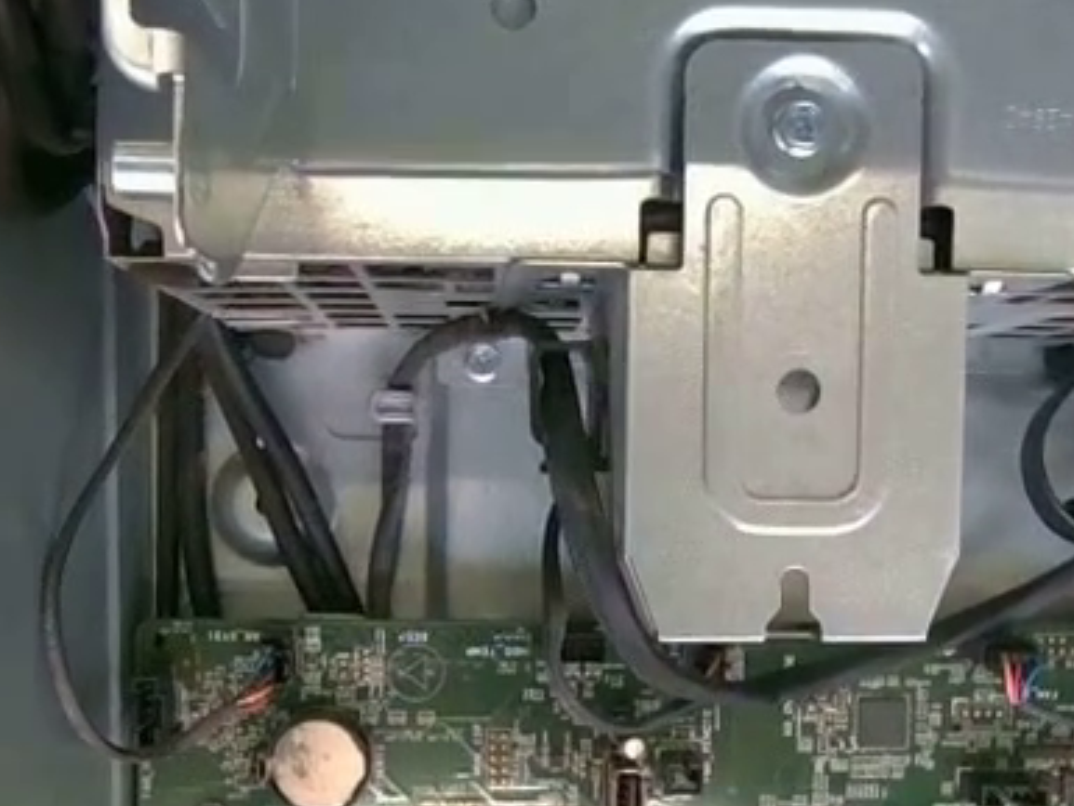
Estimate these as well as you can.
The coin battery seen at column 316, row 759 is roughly 0.02 metres across.
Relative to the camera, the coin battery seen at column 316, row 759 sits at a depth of 0.24 metres.
